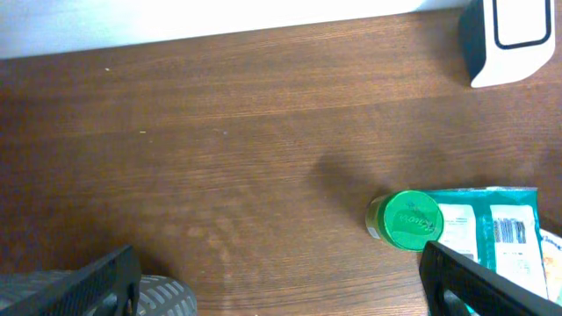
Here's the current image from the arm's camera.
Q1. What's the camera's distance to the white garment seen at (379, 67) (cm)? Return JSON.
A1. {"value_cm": null}

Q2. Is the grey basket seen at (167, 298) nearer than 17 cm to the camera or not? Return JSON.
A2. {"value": false}

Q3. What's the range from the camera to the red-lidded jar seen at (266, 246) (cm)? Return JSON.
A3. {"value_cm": null}

